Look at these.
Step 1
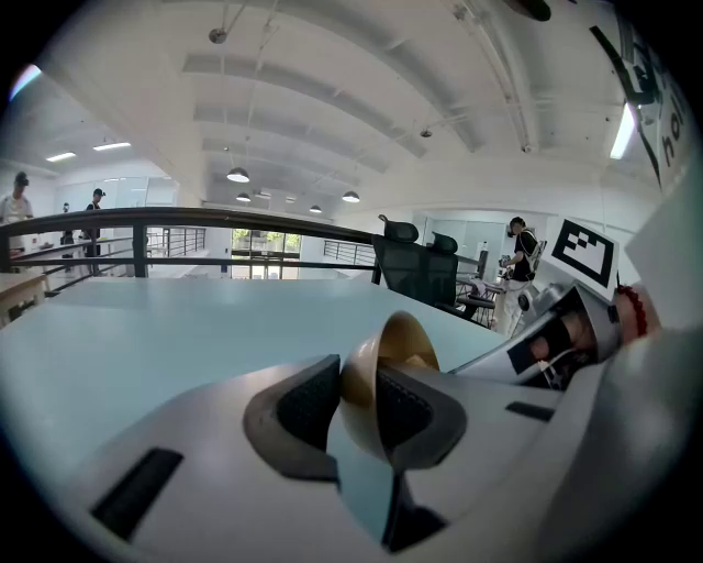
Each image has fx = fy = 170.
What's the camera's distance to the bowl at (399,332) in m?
0.14m
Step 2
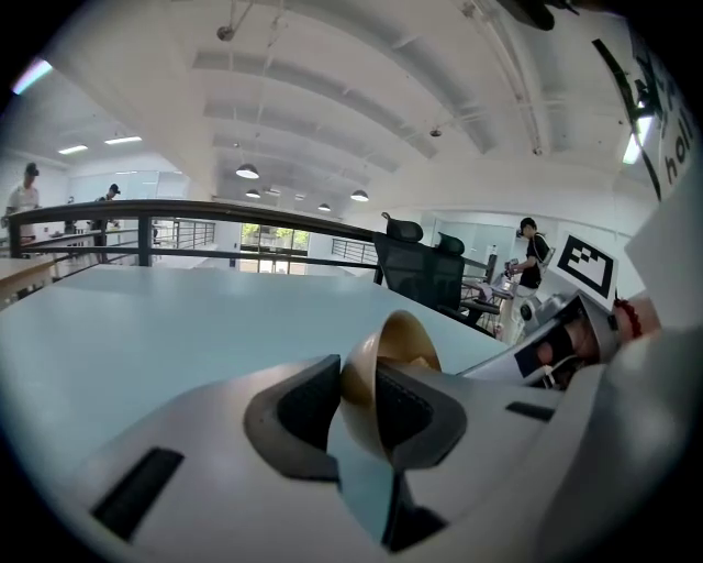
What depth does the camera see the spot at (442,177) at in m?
3.66m
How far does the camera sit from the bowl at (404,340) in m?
0.14m
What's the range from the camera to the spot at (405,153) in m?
3.76m
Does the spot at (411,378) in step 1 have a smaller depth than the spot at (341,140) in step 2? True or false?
true
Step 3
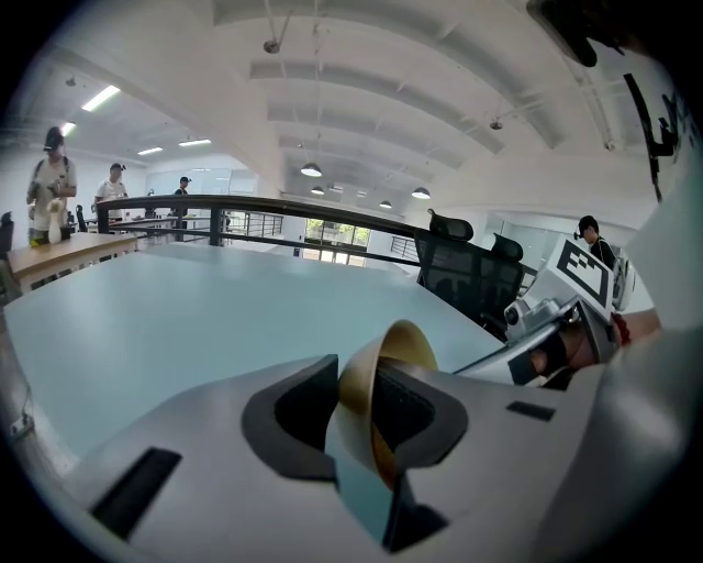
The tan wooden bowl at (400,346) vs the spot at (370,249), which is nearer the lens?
the tan wooden bowl at (400,346)
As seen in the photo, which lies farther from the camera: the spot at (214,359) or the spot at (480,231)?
the spot at (480,231)
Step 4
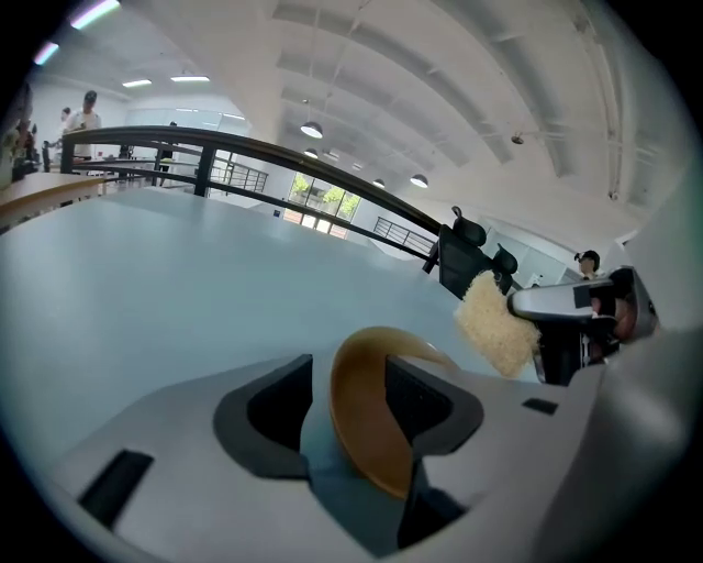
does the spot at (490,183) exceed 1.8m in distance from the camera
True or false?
true
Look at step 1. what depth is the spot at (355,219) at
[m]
6.35m
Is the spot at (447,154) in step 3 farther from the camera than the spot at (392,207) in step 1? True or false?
false
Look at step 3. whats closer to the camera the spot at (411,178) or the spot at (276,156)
the spot at (276,156)
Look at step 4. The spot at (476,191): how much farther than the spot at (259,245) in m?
3.32m
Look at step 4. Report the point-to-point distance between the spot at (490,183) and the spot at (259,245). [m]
5.45m
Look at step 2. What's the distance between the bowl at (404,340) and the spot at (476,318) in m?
1.09m
